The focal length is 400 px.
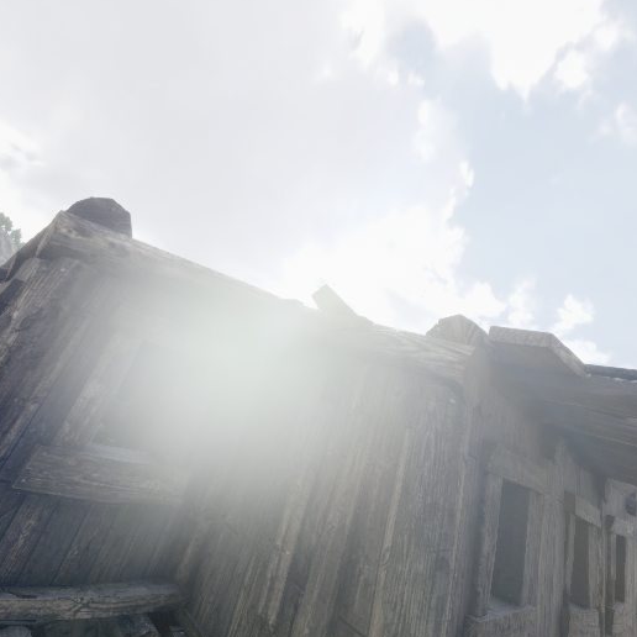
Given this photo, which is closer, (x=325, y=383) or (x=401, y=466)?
(x=401, y=466)

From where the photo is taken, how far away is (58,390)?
301 cm

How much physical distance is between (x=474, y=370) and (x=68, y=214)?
132 inches

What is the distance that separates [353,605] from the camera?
2606 millimetres

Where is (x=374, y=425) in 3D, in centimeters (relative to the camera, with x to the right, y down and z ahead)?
(44, 84, 314)

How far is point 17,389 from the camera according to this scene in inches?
110

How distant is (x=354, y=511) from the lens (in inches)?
113

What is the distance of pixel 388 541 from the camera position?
104 inches

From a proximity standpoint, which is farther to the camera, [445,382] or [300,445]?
[300,445]

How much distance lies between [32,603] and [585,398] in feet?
13.0

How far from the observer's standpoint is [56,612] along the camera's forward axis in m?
2.76

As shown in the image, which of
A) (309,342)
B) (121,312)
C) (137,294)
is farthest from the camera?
(309,342)

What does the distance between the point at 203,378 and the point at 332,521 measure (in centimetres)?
177

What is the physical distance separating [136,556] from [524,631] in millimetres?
3214

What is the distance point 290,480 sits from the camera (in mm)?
3392

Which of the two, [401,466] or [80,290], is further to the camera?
[80,290]

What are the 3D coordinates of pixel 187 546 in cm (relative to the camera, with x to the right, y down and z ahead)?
(-121, 208, 363)

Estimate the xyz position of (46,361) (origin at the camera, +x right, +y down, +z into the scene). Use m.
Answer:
(-2.07, 0.32, 2.95)

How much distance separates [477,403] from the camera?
2.97 metres

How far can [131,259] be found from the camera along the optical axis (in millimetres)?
3339

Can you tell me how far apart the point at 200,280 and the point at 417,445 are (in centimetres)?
246

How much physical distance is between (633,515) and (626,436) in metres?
5.00

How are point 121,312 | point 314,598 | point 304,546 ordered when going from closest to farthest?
1. point 314,598
2. point 304,546
3. point 121,312
